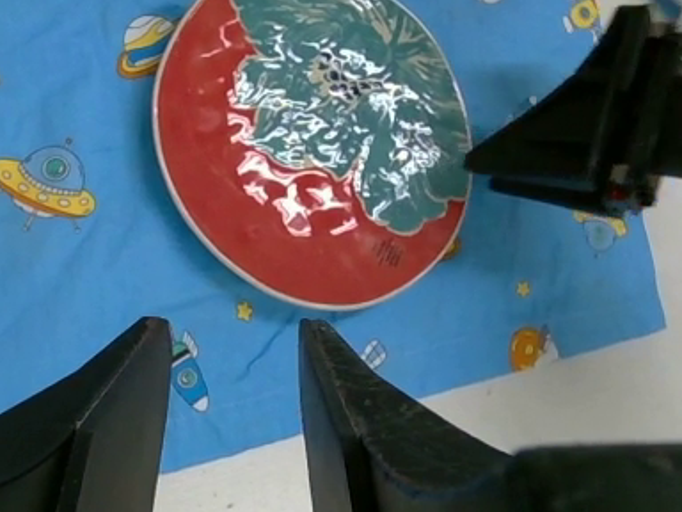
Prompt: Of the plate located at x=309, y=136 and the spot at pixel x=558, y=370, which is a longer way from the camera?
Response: spot at pixel x=558, y=370

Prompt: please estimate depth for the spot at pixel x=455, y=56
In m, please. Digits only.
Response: 0.510

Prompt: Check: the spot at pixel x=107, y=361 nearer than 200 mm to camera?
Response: yes

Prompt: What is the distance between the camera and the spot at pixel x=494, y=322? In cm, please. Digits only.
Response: 49.6

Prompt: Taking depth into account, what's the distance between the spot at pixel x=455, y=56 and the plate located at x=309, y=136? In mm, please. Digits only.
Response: 143

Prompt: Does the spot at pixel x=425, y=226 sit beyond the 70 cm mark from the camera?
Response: no

